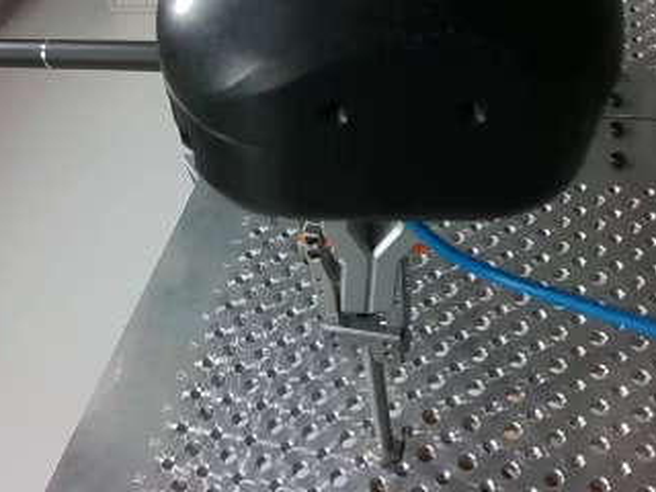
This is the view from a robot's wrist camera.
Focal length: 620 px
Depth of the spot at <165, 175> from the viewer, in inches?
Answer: 59.9
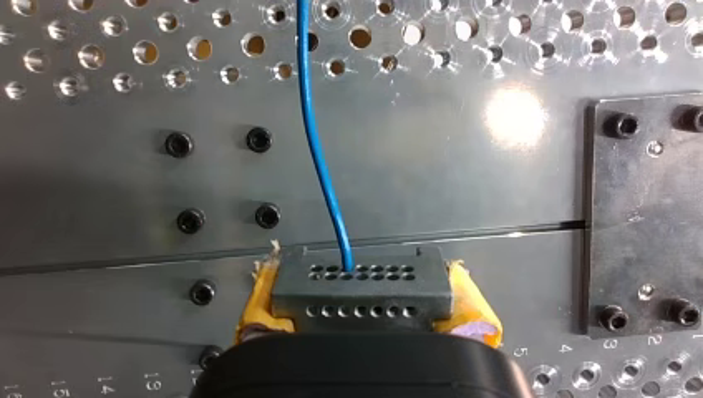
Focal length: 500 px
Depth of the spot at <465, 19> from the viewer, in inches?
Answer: 7.4
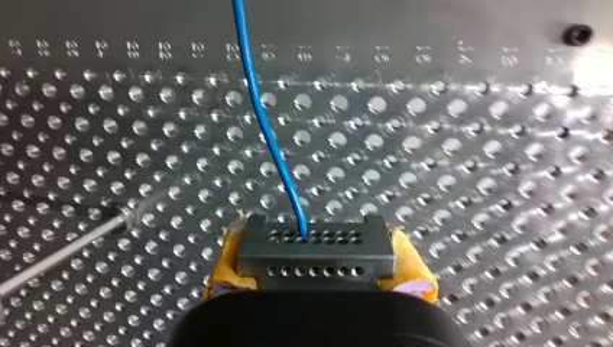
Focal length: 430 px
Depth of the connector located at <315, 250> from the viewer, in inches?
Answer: 4.5
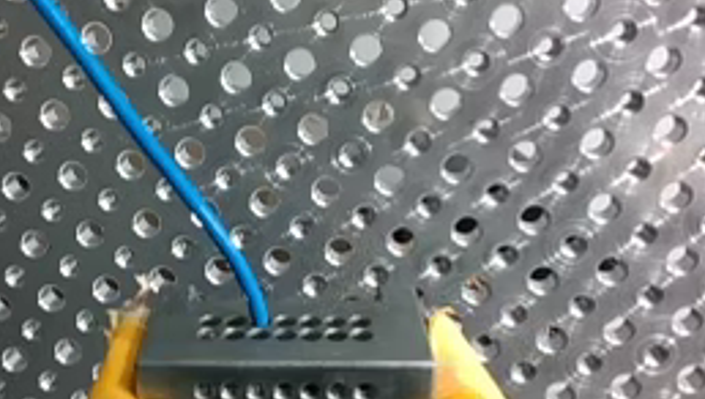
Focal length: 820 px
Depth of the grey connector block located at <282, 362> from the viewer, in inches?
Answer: 4.4
